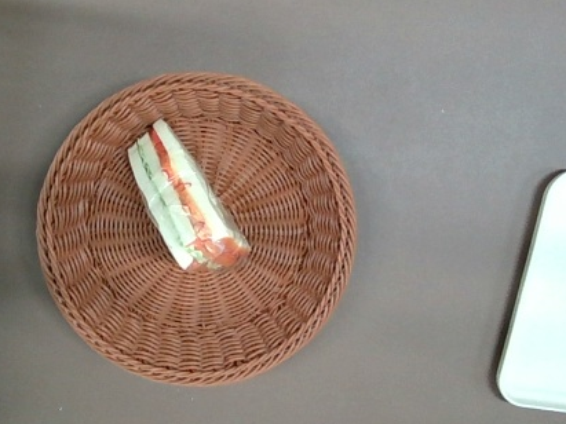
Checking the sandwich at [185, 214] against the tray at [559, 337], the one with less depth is the sandwich.
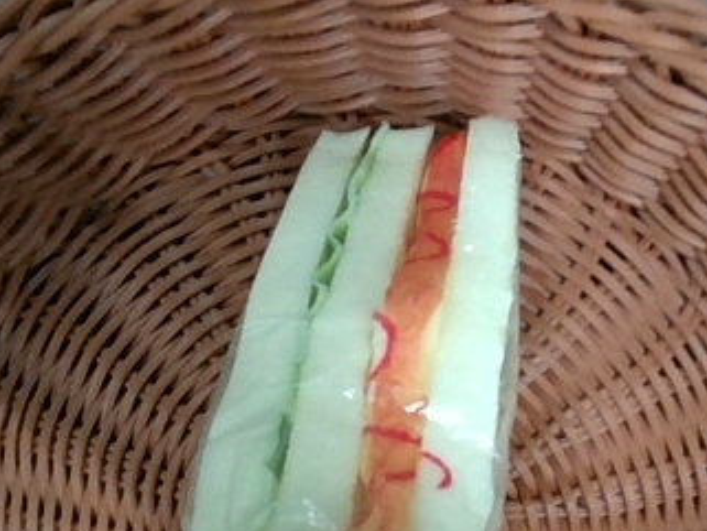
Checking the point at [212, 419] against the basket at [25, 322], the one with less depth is the point at [212, 419].
